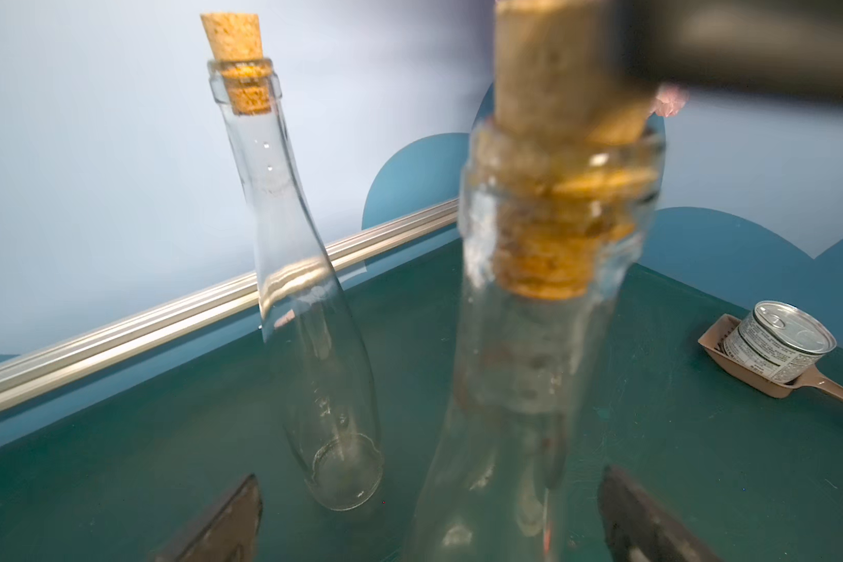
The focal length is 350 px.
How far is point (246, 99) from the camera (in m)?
0.15
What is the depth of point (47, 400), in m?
0.37
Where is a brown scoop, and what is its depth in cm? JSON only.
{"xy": [811, 378], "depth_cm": 40.4}
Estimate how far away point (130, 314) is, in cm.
40.8
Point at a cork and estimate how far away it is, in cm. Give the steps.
Location: (233, 38)
Edge pixels: (219, 67), (262, 55)
Size in pixels = √((262 - 219)² + (67 - 55)²) = 45 px
Actual size ≈ 1.8 cm
Depth = focal length · actual size / size in pixels = 350 · 1.8 / 45 = 14.0 cm
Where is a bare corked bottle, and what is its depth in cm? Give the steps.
Location: (323, 384)
Edge pixels: (248, 14), (347, 509)
Size in pixels = √((347 - 248)² + (509 - 14)²) = 505 px
Actual size ≈ 32.8 cm
Depth = focal length · actual size / size in pixels = 350 · 32.8 / 505 = 22.7 cm
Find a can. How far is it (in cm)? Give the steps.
Location: (777, 343)
Edge pixels: (753, 370), (806, 313)
Size in pixels = √((806 - 753)² + (370 - 313)²) = 78 px
Actual size ≈ 9.4 cm
Depth = focal length · actual size / size in pixels = 350 · 9.4 / 78 = 42.2 cm
